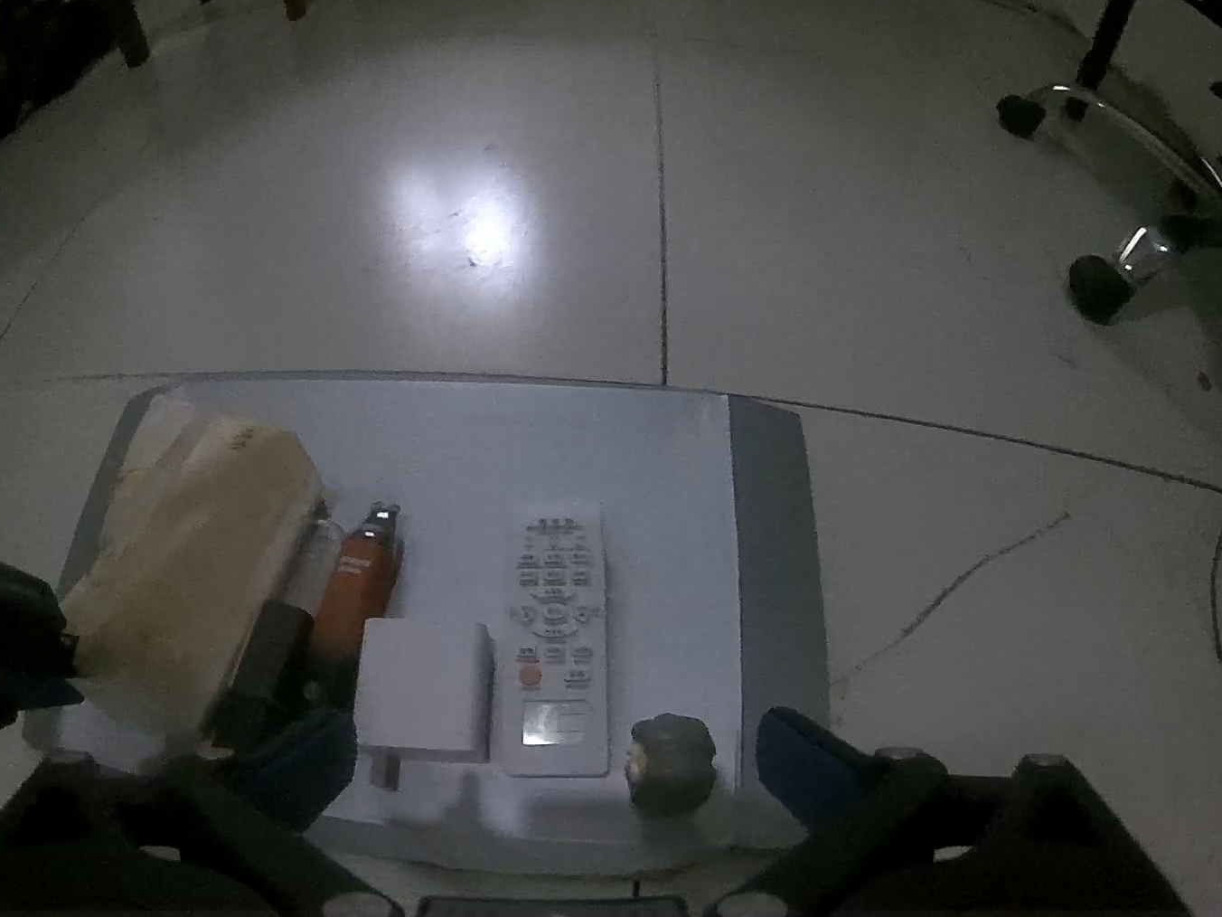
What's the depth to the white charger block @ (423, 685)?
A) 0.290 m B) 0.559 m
A)
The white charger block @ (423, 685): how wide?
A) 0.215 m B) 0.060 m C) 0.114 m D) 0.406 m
B)
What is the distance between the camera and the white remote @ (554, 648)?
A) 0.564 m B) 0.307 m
B)
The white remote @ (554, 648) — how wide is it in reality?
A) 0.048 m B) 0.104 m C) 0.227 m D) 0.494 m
A)
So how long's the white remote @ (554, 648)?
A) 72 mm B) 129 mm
B)
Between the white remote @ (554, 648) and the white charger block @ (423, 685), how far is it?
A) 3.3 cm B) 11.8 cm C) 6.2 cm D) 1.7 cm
C)
